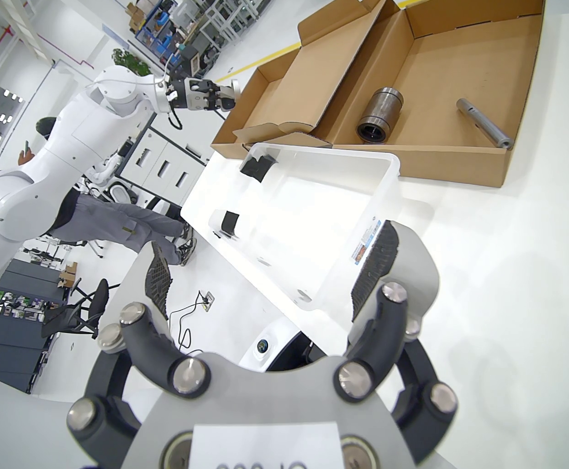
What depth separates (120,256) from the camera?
3250mm

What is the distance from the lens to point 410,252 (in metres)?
0.085

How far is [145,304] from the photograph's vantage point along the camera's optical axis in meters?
0.078

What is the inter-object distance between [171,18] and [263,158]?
5959mm

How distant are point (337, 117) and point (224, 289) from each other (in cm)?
159.4

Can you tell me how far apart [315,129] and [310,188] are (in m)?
0.110

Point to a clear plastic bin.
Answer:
(313, 201)

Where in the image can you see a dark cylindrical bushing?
[379,116]

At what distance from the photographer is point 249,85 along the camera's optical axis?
0.693 m

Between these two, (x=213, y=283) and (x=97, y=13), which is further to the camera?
(x=97, y=13)

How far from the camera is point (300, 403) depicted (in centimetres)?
5.4

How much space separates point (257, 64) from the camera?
286.8 cm

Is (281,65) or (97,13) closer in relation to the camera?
(281,65)

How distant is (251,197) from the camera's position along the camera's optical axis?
54.8 centimetres

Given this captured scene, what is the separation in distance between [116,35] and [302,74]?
6.776 metres

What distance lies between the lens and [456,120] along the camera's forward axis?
0.985ft

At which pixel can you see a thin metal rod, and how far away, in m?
[485,122], 0.238 m

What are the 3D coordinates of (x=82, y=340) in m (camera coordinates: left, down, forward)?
(2.913, 1.538, 2.918)

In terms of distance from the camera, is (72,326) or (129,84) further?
(72,326)

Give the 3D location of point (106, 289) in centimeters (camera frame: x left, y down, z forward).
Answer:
(176.2, 54.9, 205.3)
